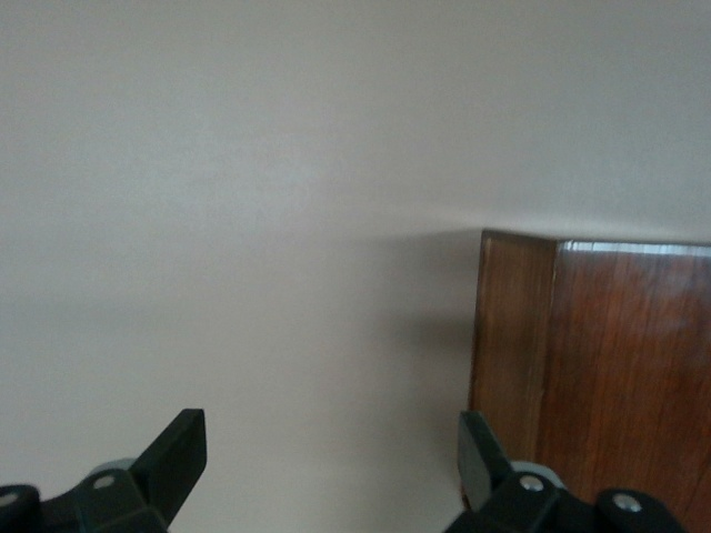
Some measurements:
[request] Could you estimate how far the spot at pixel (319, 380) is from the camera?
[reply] 54.0 cm
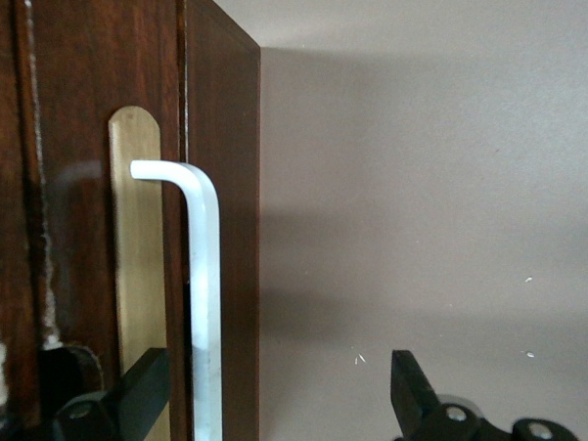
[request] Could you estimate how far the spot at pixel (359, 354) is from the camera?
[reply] 29.3 cm
